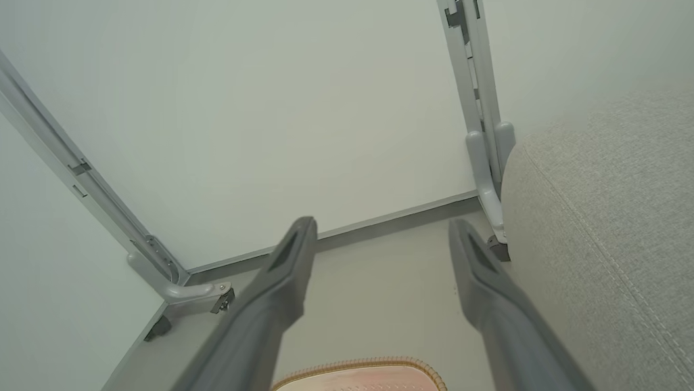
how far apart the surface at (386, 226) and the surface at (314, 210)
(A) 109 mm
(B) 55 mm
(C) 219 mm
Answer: C
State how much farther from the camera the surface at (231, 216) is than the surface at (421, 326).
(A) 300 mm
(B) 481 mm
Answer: A
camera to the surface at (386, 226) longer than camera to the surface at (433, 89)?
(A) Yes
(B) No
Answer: A
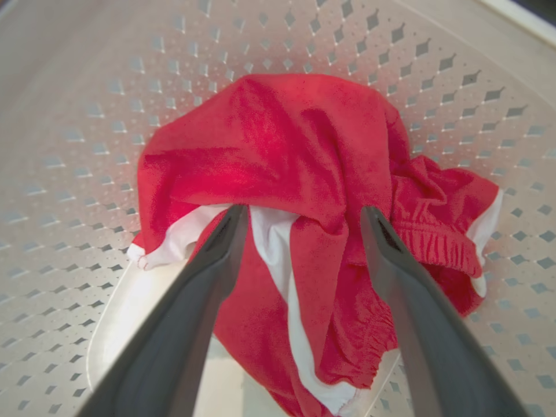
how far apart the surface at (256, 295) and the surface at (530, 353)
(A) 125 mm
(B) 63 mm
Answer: A
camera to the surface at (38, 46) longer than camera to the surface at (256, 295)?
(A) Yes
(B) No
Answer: B
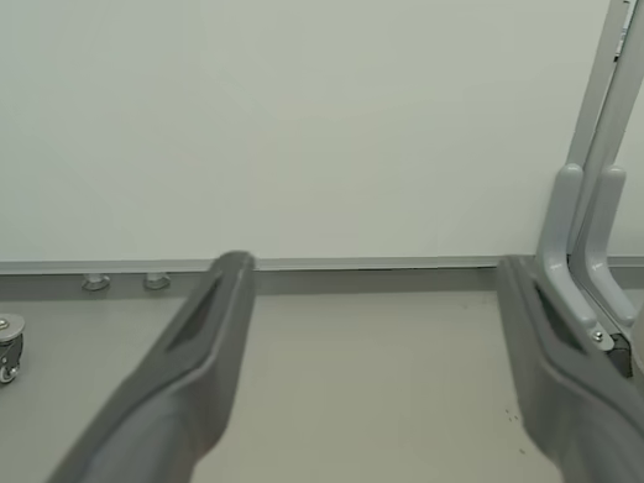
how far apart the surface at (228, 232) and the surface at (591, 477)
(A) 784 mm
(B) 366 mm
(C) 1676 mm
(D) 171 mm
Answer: A
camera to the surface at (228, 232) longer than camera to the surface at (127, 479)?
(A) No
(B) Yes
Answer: B
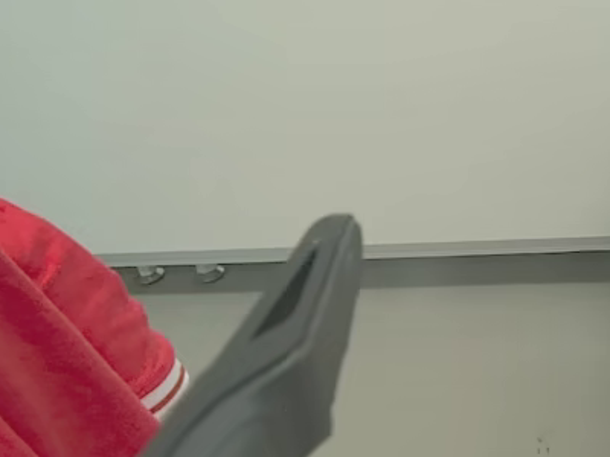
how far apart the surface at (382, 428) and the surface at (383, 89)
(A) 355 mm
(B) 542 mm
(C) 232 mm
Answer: A
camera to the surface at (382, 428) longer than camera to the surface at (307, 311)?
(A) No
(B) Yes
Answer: B
